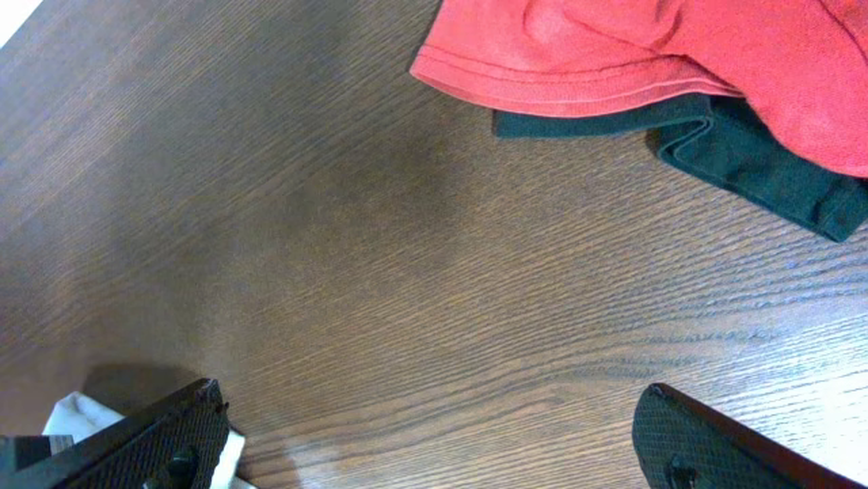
how far forward must the claw go to be level with the red garment seen at <638, 40>
Reply in plain English. -> That'd be 5.4 inches.
Tell the distance of the fingers tips to the dark garment seen at <760, 162>. Reply in plain English. -> My estimate: 6.9 inches.
which direction should the robot hand go, and how much, to face the red garment seen at <638, 40> straight on
Reply in plain English. -> Move the gripper 3.5 inches right and 2.9 inches up.
